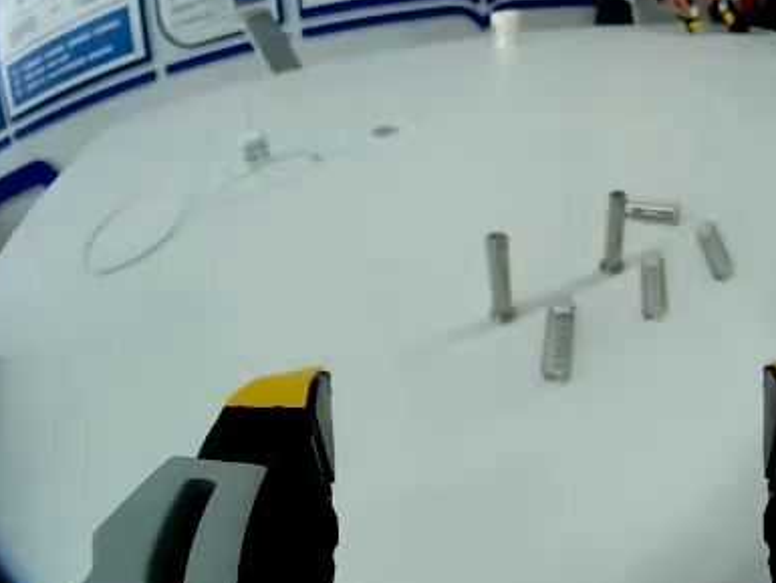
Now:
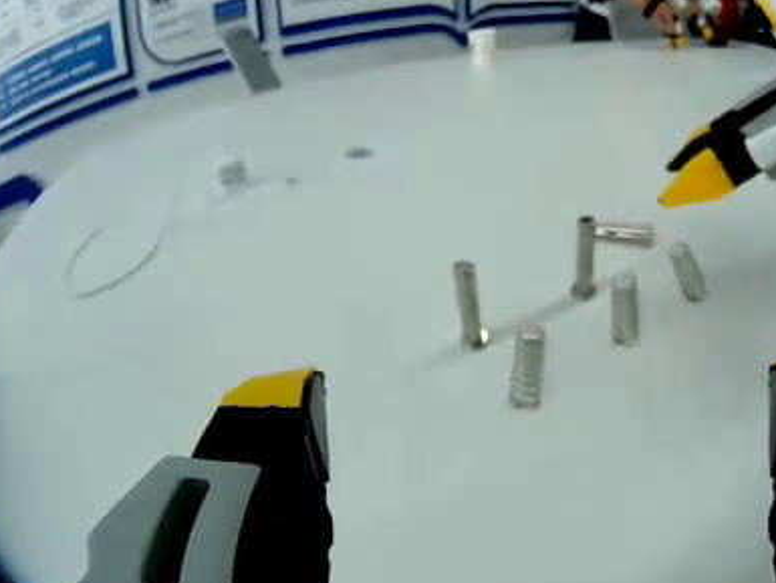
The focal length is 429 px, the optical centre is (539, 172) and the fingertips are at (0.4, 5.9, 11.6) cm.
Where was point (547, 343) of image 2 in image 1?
[577, 317]
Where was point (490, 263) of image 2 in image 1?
[521, 234]
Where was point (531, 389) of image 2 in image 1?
[561, 363]
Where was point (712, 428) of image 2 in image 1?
[733, 401]
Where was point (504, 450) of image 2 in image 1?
[531, 423]
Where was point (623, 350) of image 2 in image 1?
[652, 324]
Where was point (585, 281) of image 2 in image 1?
[614, 257]
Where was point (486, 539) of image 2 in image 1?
[513, 514]
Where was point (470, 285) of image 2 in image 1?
[502, 256]
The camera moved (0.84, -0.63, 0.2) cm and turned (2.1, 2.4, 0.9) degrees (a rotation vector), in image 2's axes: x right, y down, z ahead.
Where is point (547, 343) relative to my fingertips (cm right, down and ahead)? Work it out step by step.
Match in image 1: (577, 317)
Lens distortion: too large to triangulate
Estimated depth ≈ 24.3 cm
Right of the camera ≈ 0.4 cm
Down from the camera ≈ 10.3 cm
From the fingertips = (right, down, depth) − fingertips = (0.4, 10.3, 24.3) − (0.4, 5.9, 11.6) = (0.0, 4.4, 12.7) cm
If I closed now, would that point be between the fingertips? no
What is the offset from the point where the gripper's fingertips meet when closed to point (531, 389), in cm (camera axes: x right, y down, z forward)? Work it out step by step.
Match in image 1: (561, 363)
Lens distortion: too large to triangulate
Estimated depth ≈ 21.0 cm
Right of the camera ≈ -0.4 cm
Down from the camera ≈ 11.7 cm
From the fingertips = (right, down, depth) − fingertips = (-0.4, 11.7, 21.0) − (0.4, 5.9, 11.6) = (-0.8, 5.8, 9.4) cm
If I closed now, would that point be between the fingertips? no
